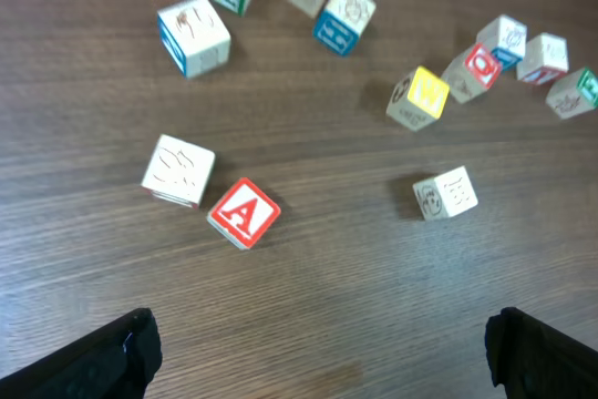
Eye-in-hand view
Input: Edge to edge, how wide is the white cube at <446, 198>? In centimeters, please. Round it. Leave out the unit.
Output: 4
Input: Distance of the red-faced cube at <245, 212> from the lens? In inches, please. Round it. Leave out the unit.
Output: 8
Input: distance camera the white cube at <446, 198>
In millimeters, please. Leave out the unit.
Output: 252
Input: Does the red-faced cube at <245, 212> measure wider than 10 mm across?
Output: yes
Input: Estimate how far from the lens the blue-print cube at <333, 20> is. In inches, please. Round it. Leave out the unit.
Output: 10
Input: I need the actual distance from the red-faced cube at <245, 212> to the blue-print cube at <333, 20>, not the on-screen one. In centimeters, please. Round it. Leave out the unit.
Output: 15
